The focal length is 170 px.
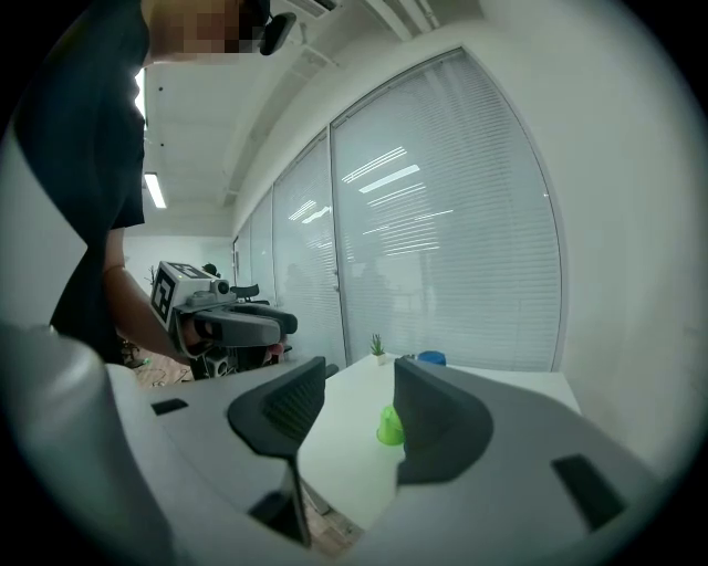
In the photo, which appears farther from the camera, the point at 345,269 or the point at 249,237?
the point at 249,237

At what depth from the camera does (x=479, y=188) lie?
1.671 ft

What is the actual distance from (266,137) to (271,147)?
0.568 meters

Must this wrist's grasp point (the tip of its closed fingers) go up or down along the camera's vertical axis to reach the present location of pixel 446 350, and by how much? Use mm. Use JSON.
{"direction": "down", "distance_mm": 257}

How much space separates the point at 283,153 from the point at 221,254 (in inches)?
127.23

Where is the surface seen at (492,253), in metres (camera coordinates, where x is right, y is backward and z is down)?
(0.494, -0.509, -0.090)

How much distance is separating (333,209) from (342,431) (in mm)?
1068

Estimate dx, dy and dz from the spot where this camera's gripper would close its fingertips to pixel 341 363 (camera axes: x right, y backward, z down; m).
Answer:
(-0.101, -0.937, 0.515)

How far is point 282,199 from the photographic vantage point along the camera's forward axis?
1.531 meters

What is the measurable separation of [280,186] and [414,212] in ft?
5.166

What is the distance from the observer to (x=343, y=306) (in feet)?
3.277

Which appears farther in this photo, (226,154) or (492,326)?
(226,154)

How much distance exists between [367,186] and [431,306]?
0.700 m

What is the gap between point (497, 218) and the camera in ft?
1.592

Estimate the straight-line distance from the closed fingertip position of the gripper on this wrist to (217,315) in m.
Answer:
0.141

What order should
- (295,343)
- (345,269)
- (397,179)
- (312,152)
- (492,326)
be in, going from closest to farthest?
(492,326)
(397,179)
(345,269)
(312,152)
(295,343)

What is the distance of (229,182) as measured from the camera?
8.881ft

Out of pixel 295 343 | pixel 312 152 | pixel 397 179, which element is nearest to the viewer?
pixel 397 179

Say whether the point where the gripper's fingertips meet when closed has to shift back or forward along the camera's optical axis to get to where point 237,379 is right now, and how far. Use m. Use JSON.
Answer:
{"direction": "back", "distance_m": 0.052}

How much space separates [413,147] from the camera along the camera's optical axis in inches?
25.90

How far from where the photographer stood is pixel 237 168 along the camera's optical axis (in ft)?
8.124

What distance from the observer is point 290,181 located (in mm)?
1426

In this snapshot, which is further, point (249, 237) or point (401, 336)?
point (249, 237)

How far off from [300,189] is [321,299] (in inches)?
37.44

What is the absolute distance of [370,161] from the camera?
824 mm

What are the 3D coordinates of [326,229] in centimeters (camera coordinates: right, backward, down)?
(-20.1, -106.7, -32.3)

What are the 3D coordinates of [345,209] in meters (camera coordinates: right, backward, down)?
(-0.070, -0.960, -0.414)
